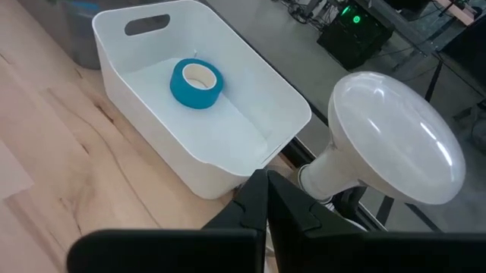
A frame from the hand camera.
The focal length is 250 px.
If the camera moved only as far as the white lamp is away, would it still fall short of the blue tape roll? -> yes
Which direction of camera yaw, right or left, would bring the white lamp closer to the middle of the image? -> right
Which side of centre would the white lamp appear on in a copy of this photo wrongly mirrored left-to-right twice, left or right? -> right
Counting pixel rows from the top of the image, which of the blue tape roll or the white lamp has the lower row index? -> the blue tape roll
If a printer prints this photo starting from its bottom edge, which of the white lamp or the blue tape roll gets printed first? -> the white lamp
